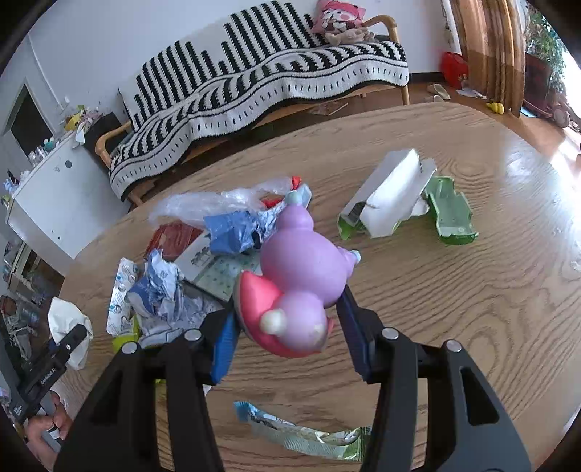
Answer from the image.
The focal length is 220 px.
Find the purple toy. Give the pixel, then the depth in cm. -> x=301, y=287, 11.1 cm
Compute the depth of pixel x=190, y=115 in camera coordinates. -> approximately 78.0 cm
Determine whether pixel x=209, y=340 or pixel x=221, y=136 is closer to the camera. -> pixel x=209, y=340
